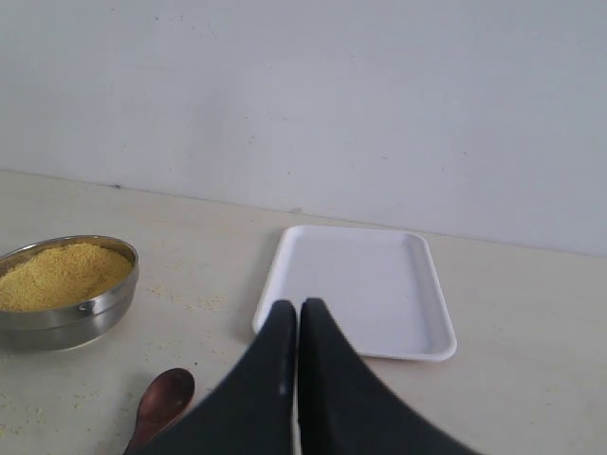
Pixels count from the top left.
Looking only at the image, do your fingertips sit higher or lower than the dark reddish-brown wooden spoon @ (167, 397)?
Higher.
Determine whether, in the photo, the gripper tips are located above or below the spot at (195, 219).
Below.
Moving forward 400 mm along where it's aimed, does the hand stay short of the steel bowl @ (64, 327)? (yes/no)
No.
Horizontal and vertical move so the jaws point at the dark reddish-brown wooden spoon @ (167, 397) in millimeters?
105 mm to the left, 201 mm down.
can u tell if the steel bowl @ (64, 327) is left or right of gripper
Left.
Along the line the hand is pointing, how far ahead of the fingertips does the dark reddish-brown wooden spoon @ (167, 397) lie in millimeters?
200 mm.
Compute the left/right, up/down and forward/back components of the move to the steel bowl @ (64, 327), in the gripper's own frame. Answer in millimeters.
197 mm to the left, 161 mm down, 238 mm forward.
